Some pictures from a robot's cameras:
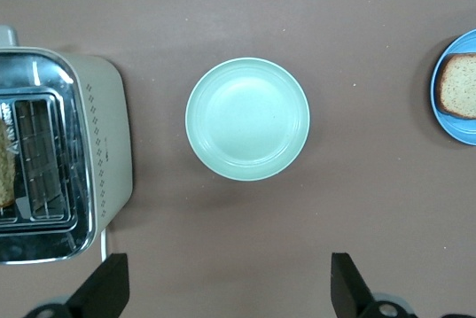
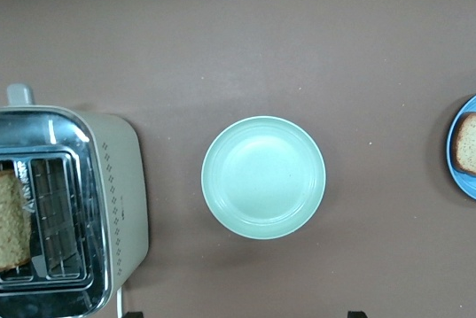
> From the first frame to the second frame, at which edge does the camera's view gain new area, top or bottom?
top
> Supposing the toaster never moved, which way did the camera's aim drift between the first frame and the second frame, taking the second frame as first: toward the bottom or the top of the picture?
the bottom
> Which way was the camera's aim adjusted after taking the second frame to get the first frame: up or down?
down
